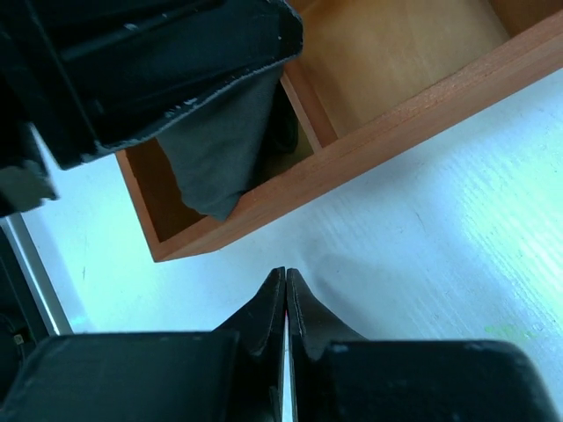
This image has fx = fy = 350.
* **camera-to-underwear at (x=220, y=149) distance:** 13.5 cm
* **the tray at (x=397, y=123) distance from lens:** 11.8 cm
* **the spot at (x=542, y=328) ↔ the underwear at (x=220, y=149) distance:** 14.6 cm
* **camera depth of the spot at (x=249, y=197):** 13.9 cm
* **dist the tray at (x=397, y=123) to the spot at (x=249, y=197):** 6.2 cm
